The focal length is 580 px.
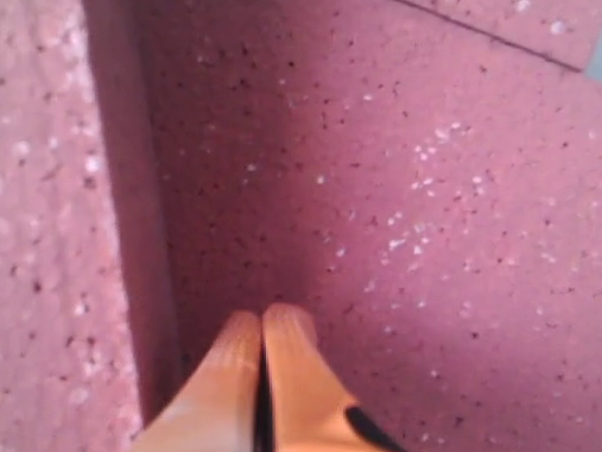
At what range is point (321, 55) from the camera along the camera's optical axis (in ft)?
0.45

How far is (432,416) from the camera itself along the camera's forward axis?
0.15 meters

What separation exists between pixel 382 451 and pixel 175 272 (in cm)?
7.8

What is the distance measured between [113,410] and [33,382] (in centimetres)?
1.3

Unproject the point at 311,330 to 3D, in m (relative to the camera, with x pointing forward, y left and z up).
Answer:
(0.131, -0.002, -0.023)

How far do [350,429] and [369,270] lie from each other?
6.8cm

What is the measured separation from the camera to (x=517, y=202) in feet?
0.47

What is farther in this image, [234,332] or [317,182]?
[317,182]

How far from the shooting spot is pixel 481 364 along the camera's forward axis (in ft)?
0.49

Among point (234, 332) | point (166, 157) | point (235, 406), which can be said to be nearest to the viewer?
point (235, 406)

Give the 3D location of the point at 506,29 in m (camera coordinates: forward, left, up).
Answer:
(0.140, -0.048, 0.046)

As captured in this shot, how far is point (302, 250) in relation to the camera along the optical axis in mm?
141

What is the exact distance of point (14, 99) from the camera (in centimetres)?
8.8

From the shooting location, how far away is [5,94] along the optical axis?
0.09 metres

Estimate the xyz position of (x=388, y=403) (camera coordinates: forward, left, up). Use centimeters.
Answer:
(14.8, -2.1, -4.3)

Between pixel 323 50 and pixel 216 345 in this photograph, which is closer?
pixel 216 345

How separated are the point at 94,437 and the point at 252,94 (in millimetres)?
80

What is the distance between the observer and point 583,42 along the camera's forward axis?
0.468 ft

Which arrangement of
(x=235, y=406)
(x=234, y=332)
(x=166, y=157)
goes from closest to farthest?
(x=235, y=406)
(x=234, y=332)
(x=166, y=157)

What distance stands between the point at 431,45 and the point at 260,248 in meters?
0.06

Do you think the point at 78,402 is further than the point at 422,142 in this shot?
No

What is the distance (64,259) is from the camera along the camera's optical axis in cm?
9.1
